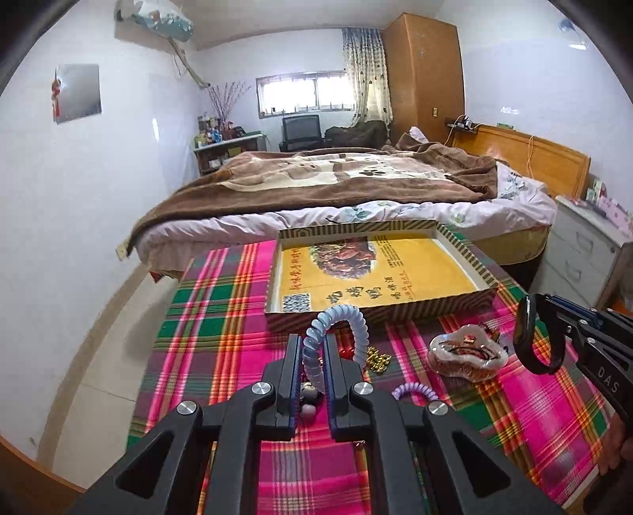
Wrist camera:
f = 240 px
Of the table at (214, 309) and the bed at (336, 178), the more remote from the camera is the bed.
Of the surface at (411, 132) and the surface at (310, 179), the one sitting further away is the surface at (411, 132).
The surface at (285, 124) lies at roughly 93.2 inches from the camera.
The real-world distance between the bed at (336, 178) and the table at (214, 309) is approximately 35.6 inches.
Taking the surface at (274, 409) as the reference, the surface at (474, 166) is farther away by 41.4 inches.
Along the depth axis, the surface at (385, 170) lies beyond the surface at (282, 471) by 41.0 inches.
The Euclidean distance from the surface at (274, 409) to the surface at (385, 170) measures 53.2 inches.
